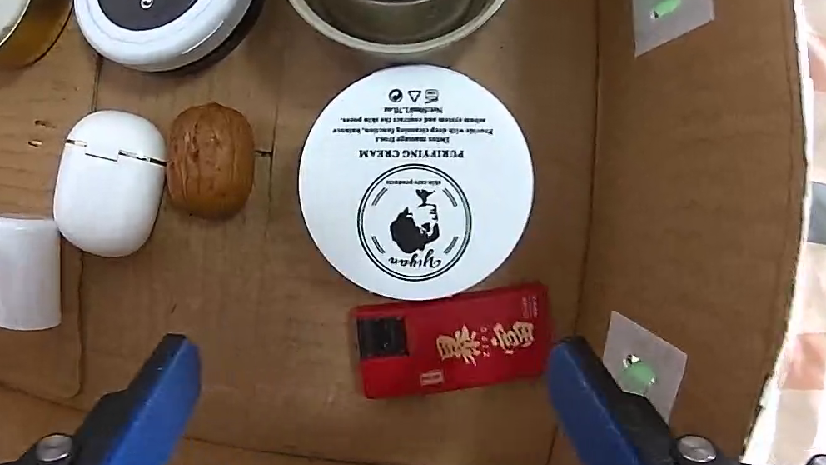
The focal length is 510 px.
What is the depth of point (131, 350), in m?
0.19
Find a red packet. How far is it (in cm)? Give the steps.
Pixel: (452, 341)
Edge pixels: (357, 355), (552, 329)
Size in the image = sqrt((552 - 357)^2 + (355 - 329)^2) = 197 px
Actual size: about 6.9 cm
Distance = focal length * actual size / size in the image = 510 * 6.9 / 197 = 17.9 cm
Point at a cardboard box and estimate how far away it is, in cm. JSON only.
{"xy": [692, 103], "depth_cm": 11.3}
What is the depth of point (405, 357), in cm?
17.2
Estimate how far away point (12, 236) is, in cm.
16.2
